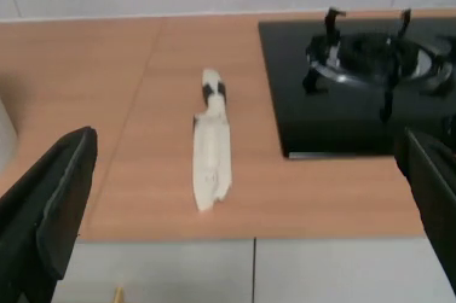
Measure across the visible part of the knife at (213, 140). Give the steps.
Real span ≈ 3.9 cm
Edge pixels: (194, 140), (229, 140)
Span in pixels = 229 − 194 = 35 px
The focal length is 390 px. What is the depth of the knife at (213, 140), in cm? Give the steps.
Depth = focal length × real span / span in pixels = 390 × 3.9 / 35 = 43.5 cm
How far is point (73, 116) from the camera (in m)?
0.510
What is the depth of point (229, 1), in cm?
82.7
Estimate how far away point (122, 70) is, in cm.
59.2
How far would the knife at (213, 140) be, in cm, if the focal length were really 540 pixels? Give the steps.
Depth = focal length × real span / span in pixels = 540 × 3.9 / 35 = 60.2 cm
